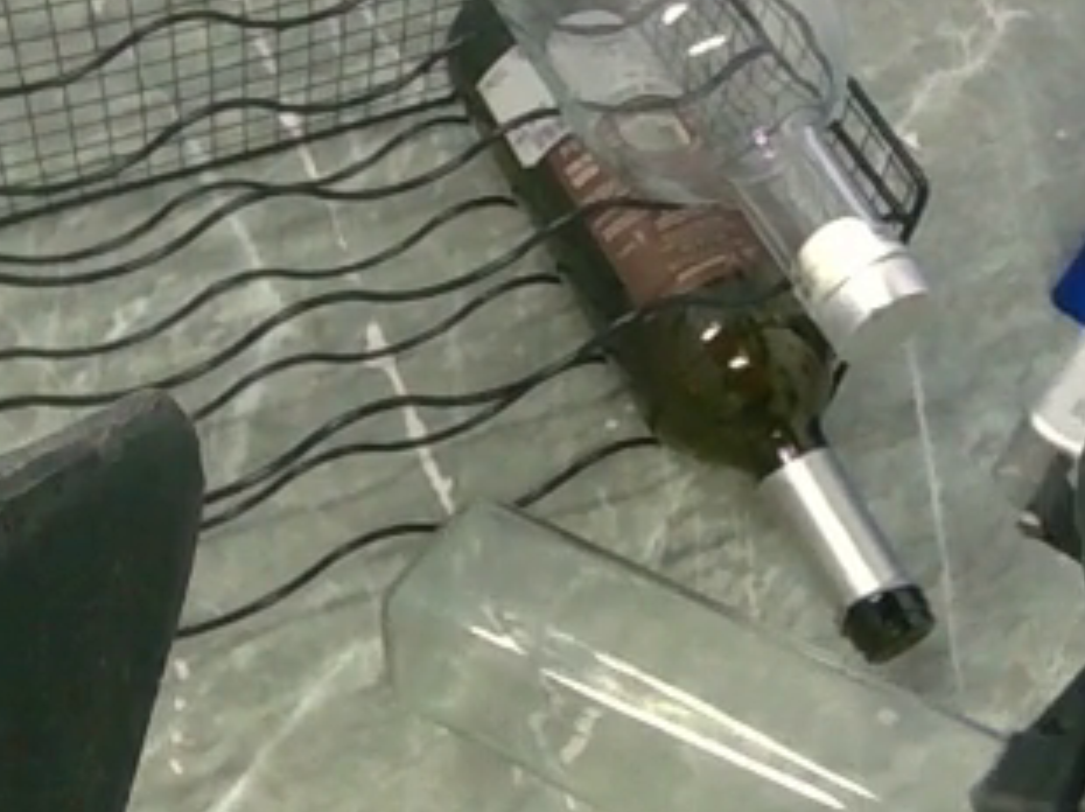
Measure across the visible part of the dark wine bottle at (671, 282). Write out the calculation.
Real size ≈ 28.8 cm
Edge pixels: (488, 2), (909, 647)
Size in pixels = √((909 − 488)² + (647 − 2)²) = 770 px
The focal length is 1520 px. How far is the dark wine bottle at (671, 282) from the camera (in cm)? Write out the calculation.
Depth = focal length × real size ÷ size in pixels = 1520 × 28.8 ÷ 770 = 56.9 cm
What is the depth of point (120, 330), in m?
0.55
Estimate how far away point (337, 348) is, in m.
0.57
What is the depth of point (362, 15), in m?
0.67
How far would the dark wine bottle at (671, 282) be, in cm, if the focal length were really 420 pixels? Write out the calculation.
Depth = focal length × real size ÷ size in pixels = 420 × 28.8 ÷ 770 = 15.7 cm
